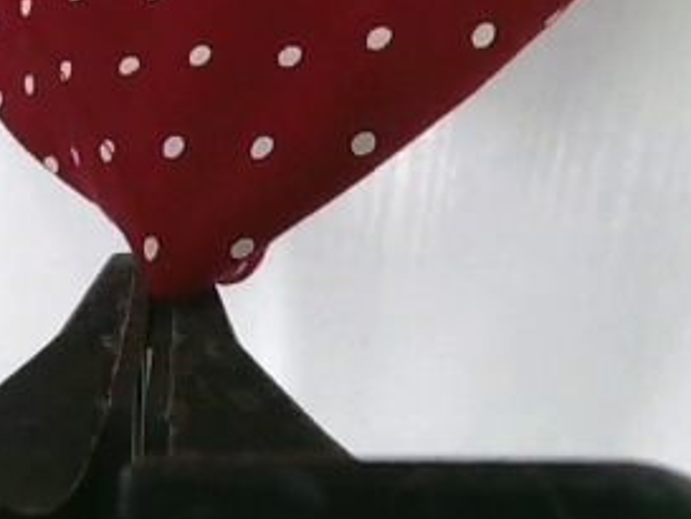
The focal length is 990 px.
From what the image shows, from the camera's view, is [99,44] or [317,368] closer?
[99,44]

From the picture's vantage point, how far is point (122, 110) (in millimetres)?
191

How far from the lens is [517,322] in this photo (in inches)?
9.93

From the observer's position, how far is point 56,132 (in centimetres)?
20.8

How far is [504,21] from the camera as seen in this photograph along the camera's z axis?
186mm

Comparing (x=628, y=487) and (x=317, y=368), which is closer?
(x=628, y=487)

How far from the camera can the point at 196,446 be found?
0.259ft

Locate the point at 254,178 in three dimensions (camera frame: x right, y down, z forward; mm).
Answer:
(-17, -15, 179)

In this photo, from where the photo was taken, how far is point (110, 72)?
0.195 m

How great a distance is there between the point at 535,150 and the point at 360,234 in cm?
4.6

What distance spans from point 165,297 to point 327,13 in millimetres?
84

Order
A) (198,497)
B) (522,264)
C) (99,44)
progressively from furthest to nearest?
1. (522,264)
2. (99,44)
3. (198,497)

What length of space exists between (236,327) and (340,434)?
0.133 ft

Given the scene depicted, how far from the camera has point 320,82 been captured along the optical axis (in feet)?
0.603

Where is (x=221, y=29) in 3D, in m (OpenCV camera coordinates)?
(-0.024, -0.045, 0.188)

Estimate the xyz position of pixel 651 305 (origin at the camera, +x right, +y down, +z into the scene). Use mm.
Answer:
(70, 10, 245)

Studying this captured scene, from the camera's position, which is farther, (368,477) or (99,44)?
(99,44)

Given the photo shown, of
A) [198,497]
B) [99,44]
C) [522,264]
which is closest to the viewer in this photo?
[198,497]

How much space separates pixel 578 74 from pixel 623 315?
6.0cm

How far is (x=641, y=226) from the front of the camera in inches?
9.31

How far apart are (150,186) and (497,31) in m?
0.071

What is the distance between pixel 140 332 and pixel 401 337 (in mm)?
156

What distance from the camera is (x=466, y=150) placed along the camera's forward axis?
0.235 metres
